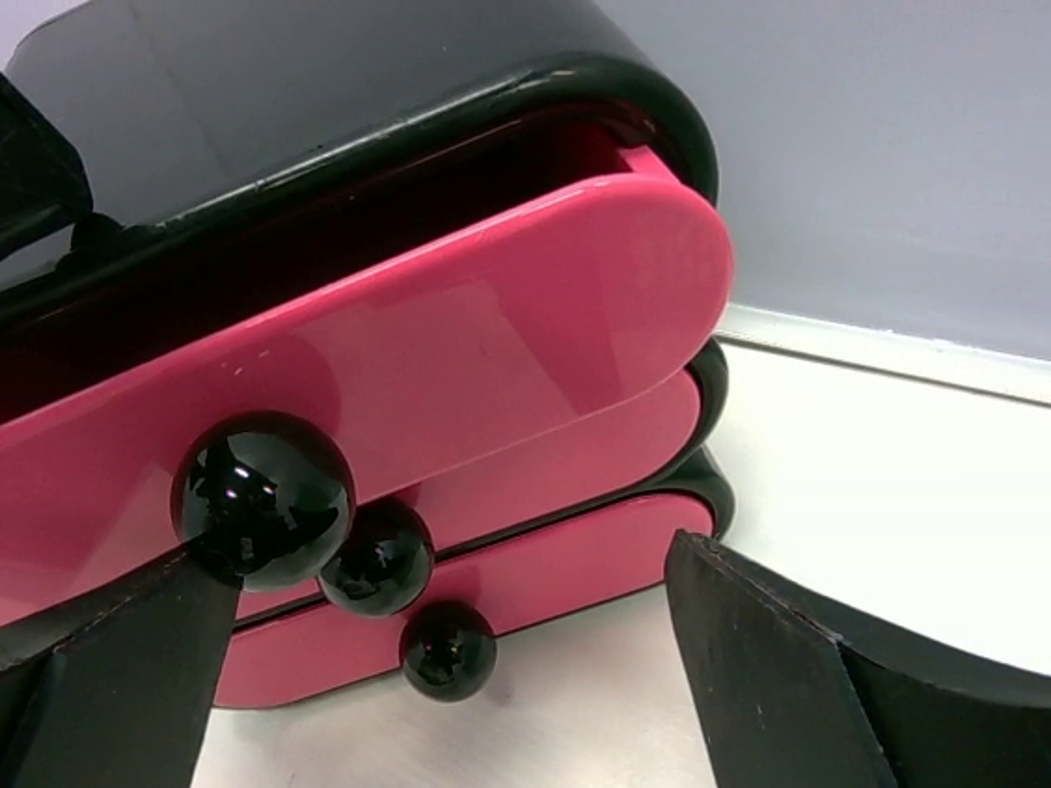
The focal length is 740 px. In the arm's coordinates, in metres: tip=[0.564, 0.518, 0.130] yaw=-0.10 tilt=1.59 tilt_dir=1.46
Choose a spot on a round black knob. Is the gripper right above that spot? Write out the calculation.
Round black knob: pixel (265, 489)
Spot straight below the gripper: (562, 746)
Error right in the image ≈ -0.018 m
Error up in the image ≈ -0.010 m (as if seen from straight overhead; perspective puts the point's pixel above the landing spot)
Image right, in the arm's axes = (cos(yaw), sin(yaw)) = (cos(-0.10), sin(-0.10)) = (0.995, -0.100)
Image up, in the arm's axes = (-sin(yaw), cos(yaw)) = (0.100, 0.995)
Move = error right * image right + error up * image up = -0.018 * (0.995, -0.100) + (-0.010) * (0.100, 0.995) = (-0.019, -0.008) m
Target = tip + move = (0.564, 0.518) + (-0.019, -0.008) = (0.545, 0.510) m
Distance to move = sqrt((-0.019)^2 + (-0.008)^2) = 0.021 m
Lined up (within 0.02 m)? 0.021 >= 0.02, so no
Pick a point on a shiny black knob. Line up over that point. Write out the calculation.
Shiny black knob: pixel (377, 572)
Spot straight below the gripper: (562, 746)
Error right in the image ≈ -0.024 m
Error up in the image ≈ 0.012 m
Image right, in the arm's axes = (cos(yaw), sin(yaw)) = (cos(-0.10), sin(-0.10)) = (0.995, -0.100)
Image up, in the arm's axes = (-sin(yaw), cos(yaw)) = (0.100, 0.995)
Move = error right * image right + error up * image up = -0.024 * (0.995, -0.100) + 0.012 * (0.100, 0.995) = (-0.023, 0.014) m
Target = tip + move = (0.564, 0.518) + (-0.023, 0.014) = (0.541, 0.532) m
Distance to move = sqrt((-0.023)^2 + 0.014^2) = 0.027 m
Lined up before the move (within 0.02 m)? 0.027 >= 0.02, so no
